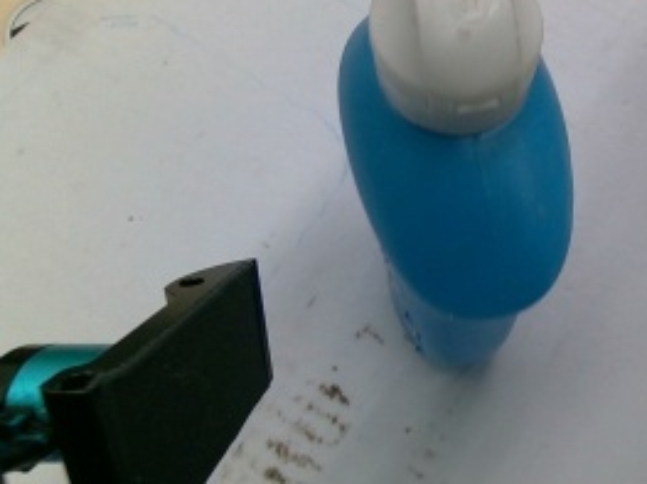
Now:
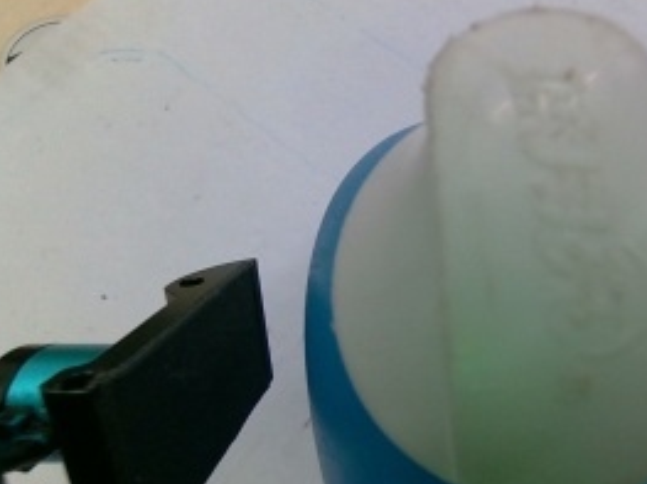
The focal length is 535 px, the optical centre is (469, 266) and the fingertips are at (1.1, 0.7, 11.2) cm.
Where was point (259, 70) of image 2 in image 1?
[241, 27]
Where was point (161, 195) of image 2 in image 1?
[170, 135]
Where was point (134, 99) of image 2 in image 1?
[135, 57]
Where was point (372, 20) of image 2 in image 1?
out of view
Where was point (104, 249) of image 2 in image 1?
[127, 181]
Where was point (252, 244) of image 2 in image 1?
[251, 169]
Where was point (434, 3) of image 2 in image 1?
out of view
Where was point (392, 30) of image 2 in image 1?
out of view
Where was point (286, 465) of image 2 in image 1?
[297, 336]
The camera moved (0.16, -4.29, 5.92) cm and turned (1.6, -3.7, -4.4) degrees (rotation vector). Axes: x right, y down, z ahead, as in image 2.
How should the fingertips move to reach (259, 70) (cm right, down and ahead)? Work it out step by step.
In image 1: (241, 27)
Lens distortion: small
Corrected for the turn = (241, 27) rotated by (-1.6, 3.7, 4.4) degrees = (301, 35)
Disparity in x = 301 - 259 = 42 px
Pixels from centre = 301 - 469 = -168 px
Depth = (focal length * move right - pixels from centre * move ahead) / disparity = (535 * 0.16 - (-168) * 5.92) / 42 = (85.6 - (-994.56)) / 42 = 1080.16 / 42 = 25.7 cm
Right of the camera = (x - centre x) * depth / focal length = (259 - 469) * 25.7 / 535 = -10.1 cm
Down from the camera = (y - centre y) * depth / focal length = (70 - 266) * 25.7 / 535 = -9.4 cm
From the fingertips = (right, down, depth) - fingertips = (-10.1, -9.4, 25.7) - (1.1, 0.7, 11.2) = (-11.2, -10.1, 14.5) cm
Would closing now pinch that exact spot? no
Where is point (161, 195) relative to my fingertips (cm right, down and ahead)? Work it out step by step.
In image 1: (170, 135)
Lens distortion: small
Corrected for the turn = (170, 135) rotated by (-1.6, 3.7, 4.4) degrees = (225, 134)
Disparity in x = 225 - 161 = 64 px
Pixels from centre = 225 - 469 = -244 px
Depth = (focal length * move right - pixels from centre * move ahead) / disparity = (535 * 0.16 - (-244) * 5.92) / 64 = (85.6 - (-1444.48)) / 64 = 1530.08 / 64 = 23.9 cm
Right of the camera = (x - centre x) * depth / focal length = (161 - 469) * 23.9 / 535 = -13.8 cm
Down from the camera = (y - centre y) * depth / focal length = (195 - 266) * 23.9 / 535 = -3.2 cm
From the fingertips = (right, down, depth) - fingertips = (-13.8, -3.2, 23.9) - (1.1, 0.7, 11.2) = (-14.9, -3.9, 12.7) cm
Would closing now pinch that exact spot? no
